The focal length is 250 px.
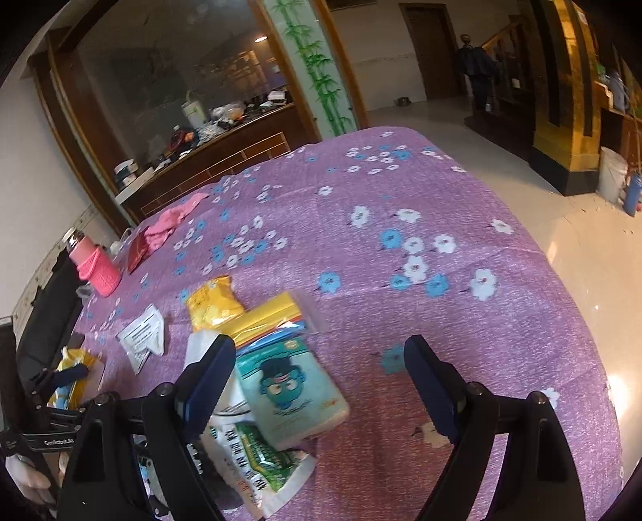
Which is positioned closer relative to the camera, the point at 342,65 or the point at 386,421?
the point at 386,421

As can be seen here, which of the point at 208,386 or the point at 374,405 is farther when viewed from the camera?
the point at 374,405

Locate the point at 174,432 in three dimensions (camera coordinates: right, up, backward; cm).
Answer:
(-4.1, -4.6, -4.9)

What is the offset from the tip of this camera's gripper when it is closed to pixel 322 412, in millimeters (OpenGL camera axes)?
(0, -49, -2)

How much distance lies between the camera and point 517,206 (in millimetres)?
1161

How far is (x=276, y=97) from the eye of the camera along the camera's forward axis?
888 millimetres

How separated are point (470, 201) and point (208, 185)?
587mm

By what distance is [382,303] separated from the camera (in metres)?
0.195

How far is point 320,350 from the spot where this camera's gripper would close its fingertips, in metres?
0.060

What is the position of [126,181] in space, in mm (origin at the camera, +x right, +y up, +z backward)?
(-1124, 517, -1038)

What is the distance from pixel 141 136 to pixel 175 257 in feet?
4.233

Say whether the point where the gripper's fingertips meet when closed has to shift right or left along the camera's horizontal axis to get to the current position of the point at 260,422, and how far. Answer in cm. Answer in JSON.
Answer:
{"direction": "left", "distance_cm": 3.8}

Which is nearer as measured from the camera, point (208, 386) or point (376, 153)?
point (208, 386)

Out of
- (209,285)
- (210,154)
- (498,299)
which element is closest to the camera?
(498,299)

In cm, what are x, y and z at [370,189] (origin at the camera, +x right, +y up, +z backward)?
(6.9, 11.0, -32.0)

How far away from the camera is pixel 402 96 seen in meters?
3.297

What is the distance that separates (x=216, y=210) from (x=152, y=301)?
0.209 meters

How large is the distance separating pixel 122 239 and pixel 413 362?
4.848ft

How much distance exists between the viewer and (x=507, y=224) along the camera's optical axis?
7.48 inches

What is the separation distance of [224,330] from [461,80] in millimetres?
5117

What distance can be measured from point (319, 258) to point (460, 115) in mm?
3623

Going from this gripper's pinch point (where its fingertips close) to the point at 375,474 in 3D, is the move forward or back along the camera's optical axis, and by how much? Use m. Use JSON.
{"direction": "back", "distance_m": 0.021}

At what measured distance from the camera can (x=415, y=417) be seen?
12.6 centimetres

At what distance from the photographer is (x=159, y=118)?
98.4cm

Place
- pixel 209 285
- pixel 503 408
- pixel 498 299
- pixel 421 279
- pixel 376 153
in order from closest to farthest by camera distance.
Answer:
pixel 503 408 < pixel 498 299 < pixel 421 279 < pixel 209 285 < pixel 376 153

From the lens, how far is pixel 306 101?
90.9 cm

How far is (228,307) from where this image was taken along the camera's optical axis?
0.745ft
